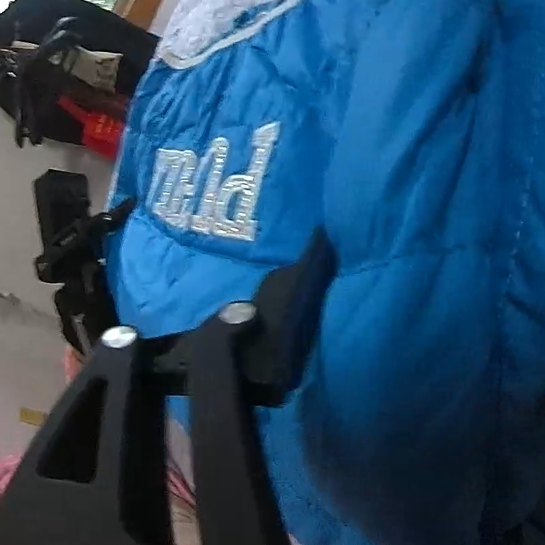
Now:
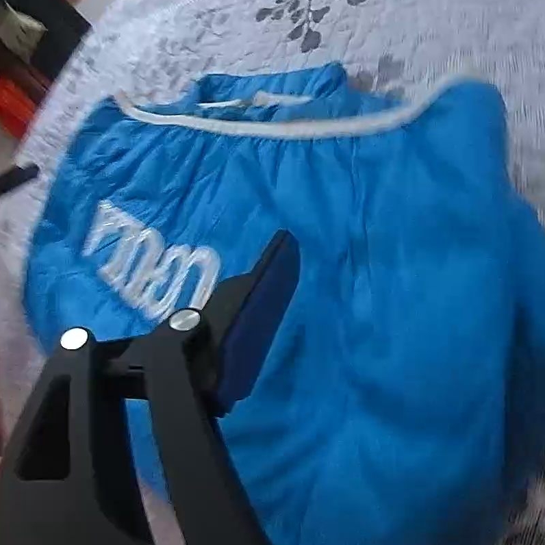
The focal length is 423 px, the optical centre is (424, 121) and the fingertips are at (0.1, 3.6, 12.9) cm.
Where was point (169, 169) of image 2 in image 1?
[204, 90]
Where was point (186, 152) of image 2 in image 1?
[217, 69]
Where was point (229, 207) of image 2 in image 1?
[239, 91]
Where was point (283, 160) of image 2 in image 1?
[285, 28]
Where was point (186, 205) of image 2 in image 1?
[217, 114]
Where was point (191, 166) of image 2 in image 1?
[220, 79]
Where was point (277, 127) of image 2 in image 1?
[284, 4]
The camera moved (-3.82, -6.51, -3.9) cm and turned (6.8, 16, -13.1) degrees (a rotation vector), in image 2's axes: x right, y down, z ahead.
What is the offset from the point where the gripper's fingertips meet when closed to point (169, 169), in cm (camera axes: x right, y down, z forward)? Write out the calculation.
Same point in image 1: (204, 90)
Lens distortion: too large to triangulate
Estimated depth ≈ 26.0 cm
Right of the camera ≈ -18.2 cm
Down from the camera ≈ 3.4 cm
From the fingertips = (right, down, depth) − fingertips = (-18.2, 3.4, 26.0) − (0.1, 3.6, 12.9) = (-18.3, -0.2, 13.1) cm
If I closed now, would that point be between the fingertips? no
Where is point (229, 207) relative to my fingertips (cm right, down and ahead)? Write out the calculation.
Same point in image 1: (239, 91)
Lens distortion: significant, but it mostly cancels in the depth
Corrected for the turn = (239, 91) rotated by (-6.8, -16, 13.1) degrees = (86, 77)
Parallax in x = 86 − 229 = -143 px
Pixels from centre = 86 − 424 = -338 px
Depth = (focal length × move right − pixels from centre × move ahead) / parallax = (423 × (-3.82) − (-338) × (-3.9)) / (-143) = (-1615.86 − 1318.2) / (-143) = -2934.06 / (-143) = 20.5 cm
Right of the camera ≈ -10.4 cm
Down from the camera ≈ 4.6 cm
From the fingertips = (right, down, depth) − fingertips = (-10.4, 4.6, 20.5) − (0.1, 3.6, 12.9) = (-10.5, 1.0, 7.6) cm
If I closed now, would that point be between the fingertips? no
